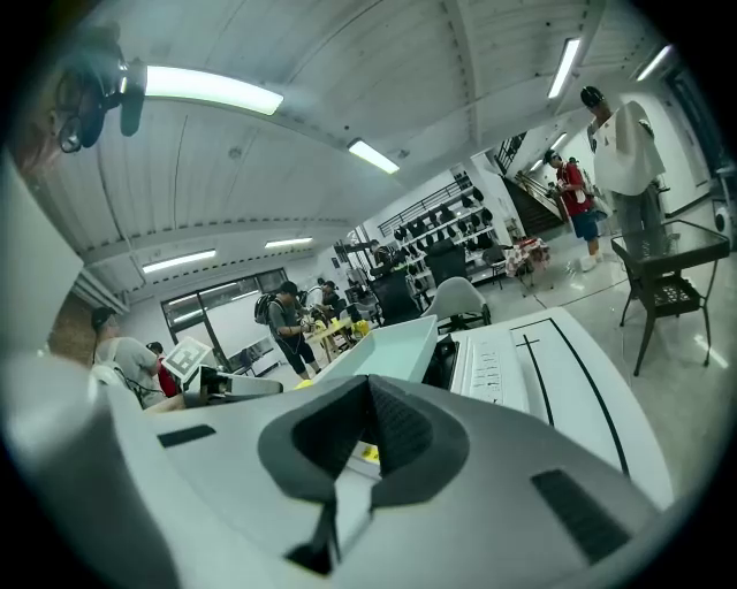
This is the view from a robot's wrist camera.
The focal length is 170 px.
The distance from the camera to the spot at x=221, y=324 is 3.44 meters.
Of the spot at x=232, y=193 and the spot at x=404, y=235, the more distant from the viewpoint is the spot at x=404, y=235.
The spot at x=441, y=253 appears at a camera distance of 1.95 meters.
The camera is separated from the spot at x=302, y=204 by 2.92 meters.
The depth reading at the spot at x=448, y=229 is 2.87 meters.
